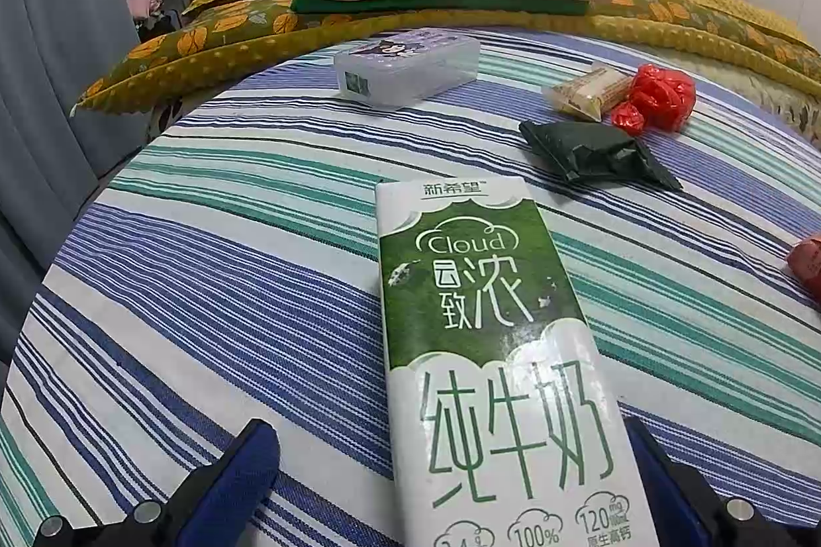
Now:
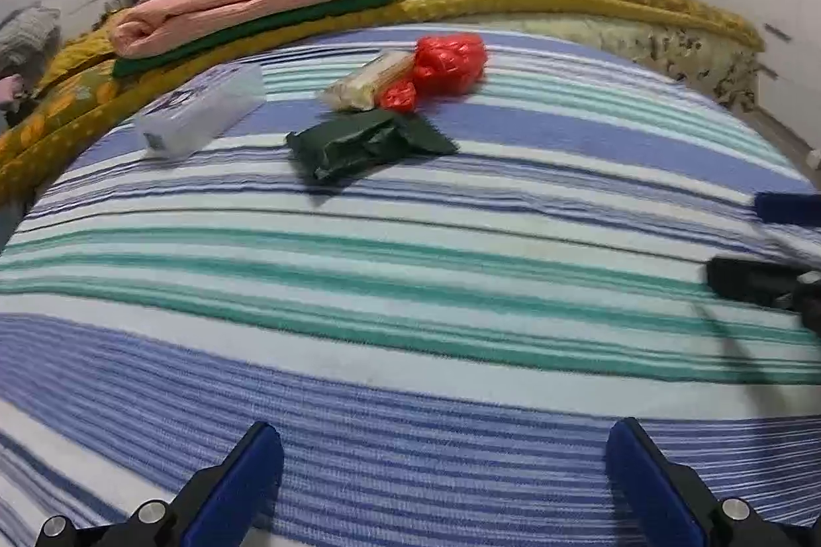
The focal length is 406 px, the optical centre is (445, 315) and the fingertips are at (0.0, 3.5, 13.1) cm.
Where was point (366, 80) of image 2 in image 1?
[594, 91]
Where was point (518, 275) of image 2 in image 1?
[736, 327]
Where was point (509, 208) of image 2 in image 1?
[728, 260]
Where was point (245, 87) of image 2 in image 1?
[461, 59]
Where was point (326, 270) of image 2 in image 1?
[580, 274]
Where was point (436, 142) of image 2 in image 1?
[664, 174]
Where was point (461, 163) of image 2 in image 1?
[686, 203]
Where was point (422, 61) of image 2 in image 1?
[646, 89]
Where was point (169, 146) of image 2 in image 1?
[374, 93]
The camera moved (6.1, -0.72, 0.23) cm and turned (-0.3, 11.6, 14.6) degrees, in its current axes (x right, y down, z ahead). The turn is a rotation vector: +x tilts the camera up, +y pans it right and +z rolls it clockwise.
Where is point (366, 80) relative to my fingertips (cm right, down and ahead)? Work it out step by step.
Same point in image 1: (594, 91)
Lens distortion: too large to triangulate
Depth ~ 22.4 cm
Right of the camera ~ -5.1 cm
Down from the camera ~ -14.9 cm
Offset = (right, down, depth) - fingertips = (-5.1, -14.9, 22.4) - (0.0, 3.5, 13.1) = (-5.1, -18.4, 9.3) cm
Would closing now pinch that exact spot? no
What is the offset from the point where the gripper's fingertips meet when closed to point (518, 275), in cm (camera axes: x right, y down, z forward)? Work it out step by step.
Same point in image 1: (736, 327)
Lens distortion: too large to triangulate
Depth ~ 15.5 cm
Right of the camera = (x - centre x) * depth / focal length = (518 - 445) * 15.5 / 406 = 2.8 cm
Down from the camera = (y - centre y) * depth / focal length = (275 - 315) * 15.5 / 406 = -1.5 cm
Offset = (right, down, depth) - fingertips = (2.8, -1.5, 15.5) - (0.0, 3.5, 13.1) = (2.8, -5.0, 2.4) cm
Would closing now pinch that exact spot? no
